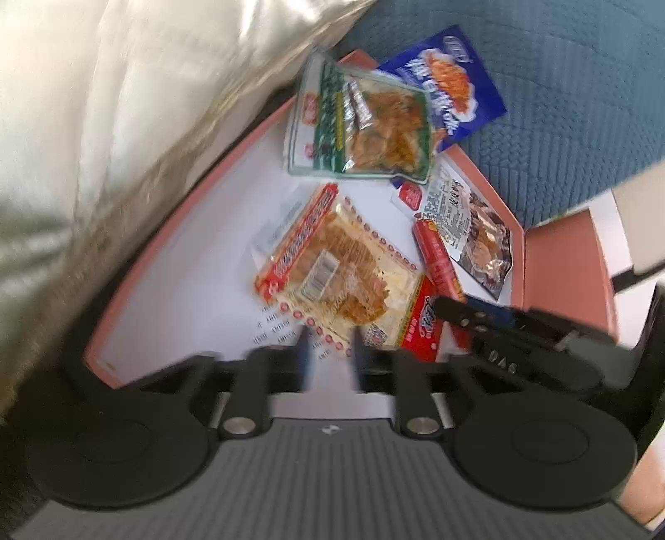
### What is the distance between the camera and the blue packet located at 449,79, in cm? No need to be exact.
27 cm

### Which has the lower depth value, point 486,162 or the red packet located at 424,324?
The red packet located at 424,324

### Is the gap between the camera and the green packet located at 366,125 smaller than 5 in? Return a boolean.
False

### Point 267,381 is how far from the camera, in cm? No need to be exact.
8 cm

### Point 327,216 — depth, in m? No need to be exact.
0.21 m

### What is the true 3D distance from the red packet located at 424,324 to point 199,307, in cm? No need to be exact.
17 cm

